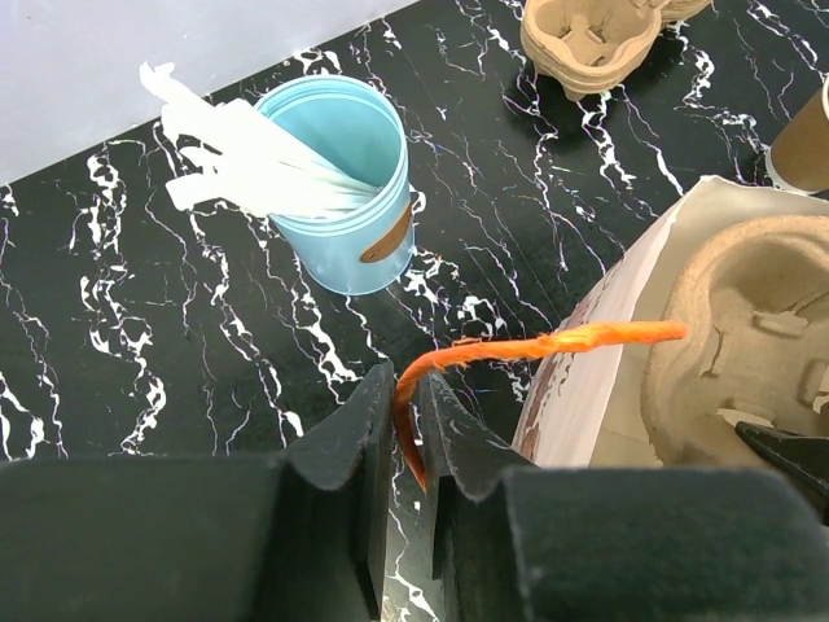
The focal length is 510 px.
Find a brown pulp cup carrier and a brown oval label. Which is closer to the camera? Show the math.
Brown pulp cup carrier: at (749, 297), depth: about 21.0 cm
Brown oval label: at (386, 245), depth: about 37.0 cm
Depths: 21.0 < 37.0
Closer to the camera: brown pulp cup carrier
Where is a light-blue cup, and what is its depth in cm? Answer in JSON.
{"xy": [355, 253], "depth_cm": 35.5}
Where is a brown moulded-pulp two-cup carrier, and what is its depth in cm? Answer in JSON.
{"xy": [588, 44], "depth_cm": 47.6}
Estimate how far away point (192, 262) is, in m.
0.465
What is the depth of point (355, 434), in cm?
9.2
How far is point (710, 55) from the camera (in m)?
0.499
